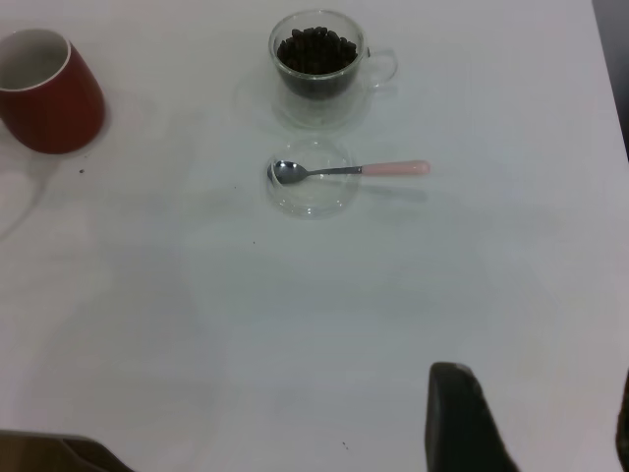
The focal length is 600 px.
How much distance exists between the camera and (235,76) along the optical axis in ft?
2.031

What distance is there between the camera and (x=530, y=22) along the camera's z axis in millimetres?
646

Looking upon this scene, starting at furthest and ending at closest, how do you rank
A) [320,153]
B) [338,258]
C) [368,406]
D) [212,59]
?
[212,59]
[320,153]
[338,258]
[368,406]

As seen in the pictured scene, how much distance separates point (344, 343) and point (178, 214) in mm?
190

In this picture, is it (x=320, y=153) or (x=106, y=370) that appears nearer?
(x=106, y=370)

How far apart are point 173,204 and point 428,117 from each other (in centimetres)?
25.9

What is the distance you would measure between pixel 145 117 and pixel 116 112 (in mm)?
31

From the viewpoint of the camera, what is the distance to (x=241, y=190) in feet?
1.804

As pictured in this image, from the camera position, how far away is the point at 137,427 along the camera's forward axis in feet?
1.478

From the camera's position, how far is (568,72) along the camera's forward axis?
2.000 ft

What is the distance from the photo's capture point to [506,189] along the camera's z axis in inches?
21.39

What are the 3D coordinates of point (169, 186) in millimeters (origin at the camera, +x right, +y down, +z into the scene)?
(-130, -51, 554)

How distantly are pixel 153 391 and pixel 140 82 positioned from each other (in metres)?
0.325

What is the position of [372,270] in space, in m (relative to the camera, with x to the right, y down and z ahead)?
(0.054, 0.025, 0.507)

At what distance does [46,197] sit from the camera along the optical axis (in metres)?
0.551

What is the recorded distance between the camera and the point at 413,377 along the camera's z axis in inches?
18.24

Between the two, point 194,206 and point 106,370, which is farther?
point 194,206

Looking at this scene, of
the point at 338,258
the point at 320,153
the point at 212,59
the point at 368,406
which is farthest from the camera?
the point at 212,59

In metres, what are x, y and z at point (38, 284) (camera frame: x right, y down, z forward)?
(-0.229, 0.037, 0.509)

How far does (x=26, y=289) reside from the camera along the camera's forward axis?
0.507m

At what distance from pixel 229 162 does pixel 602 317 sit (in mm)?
348

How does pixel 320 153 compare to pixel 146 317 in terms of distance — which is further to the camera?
pixel 320 153

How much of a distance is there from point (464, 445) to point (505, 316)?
418 mm
